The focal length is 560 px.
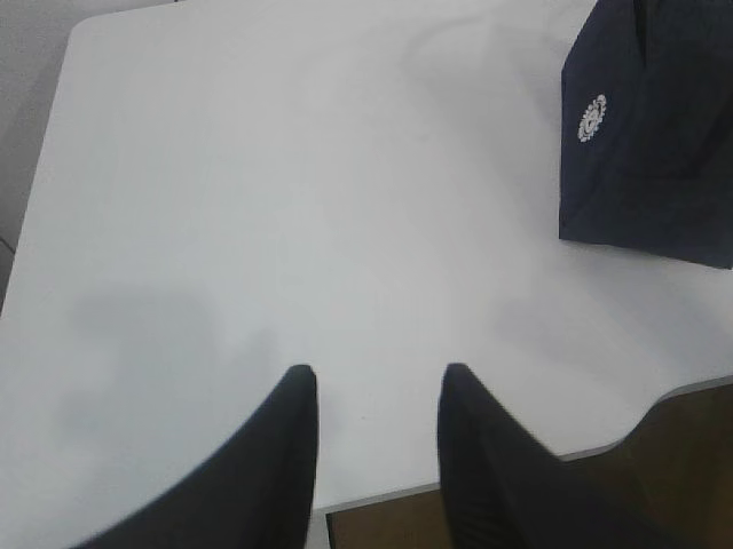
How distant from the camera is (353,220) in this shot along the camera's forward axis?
1.492ft

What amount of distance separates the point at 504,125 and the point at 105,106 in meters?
0.40

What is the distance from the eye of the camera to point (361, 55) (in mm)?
601

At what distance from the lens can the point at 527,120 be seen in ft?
1.69

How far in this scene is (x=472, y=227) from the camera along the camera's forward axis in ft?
1.45

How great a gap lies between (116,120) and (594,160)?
0.45m

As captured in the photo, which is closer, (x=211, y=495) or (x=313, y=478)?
(x=211, y=495)

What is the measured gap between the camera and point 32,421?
36.8 cm

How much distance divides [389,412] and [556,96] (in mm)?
348

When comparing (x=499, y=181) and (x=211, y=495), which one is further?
(x=499, y=181)

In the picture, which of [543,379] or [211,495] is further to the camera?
[543,379]

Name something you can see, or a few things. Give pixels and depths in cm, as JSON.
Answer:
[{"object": "lunch bag", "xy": [653, 150], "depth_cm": 33.2}]

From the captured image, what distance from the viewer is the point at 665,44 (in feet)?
0.96

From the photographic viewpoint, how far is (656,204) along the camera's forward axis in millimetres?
365

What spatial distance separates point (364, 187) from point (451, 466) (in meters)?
0.39

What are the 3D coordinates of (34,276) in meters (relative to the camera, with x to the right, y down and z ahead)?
(-0.259, 0.016, 0.445)

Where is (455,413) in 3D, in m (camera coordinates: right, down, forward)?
(0.015, 0.027, 0.097)

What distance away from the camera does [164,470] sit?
341 mm
